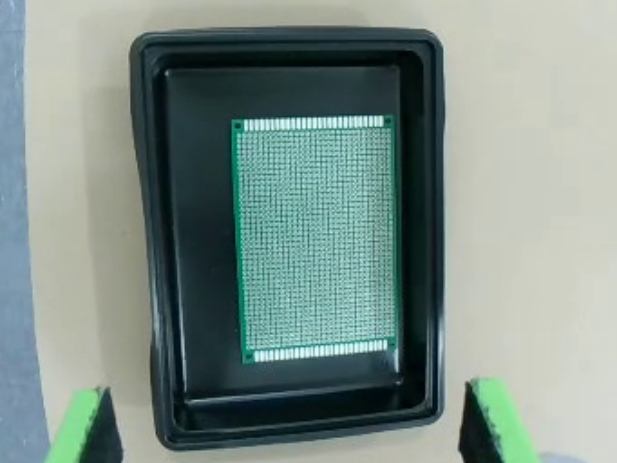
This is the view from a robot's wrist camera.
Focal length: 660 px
What's the camera's distance to the surface at (53, 297)? (in mm) A rough figure will do. Answer in a sentence. From the look of it, the surface at (53, 297) is 299 mm from the camera.
Are the camera and the surface at (330, 149) less than 610 mm apart? Write 1 for yes and 0 for no. 1
depth of the surface at (375, 411)
(in mm) A rough figure will do. Answer in a sentence. The surface at (375, 411) lies at roughly 315 mm from the camera.
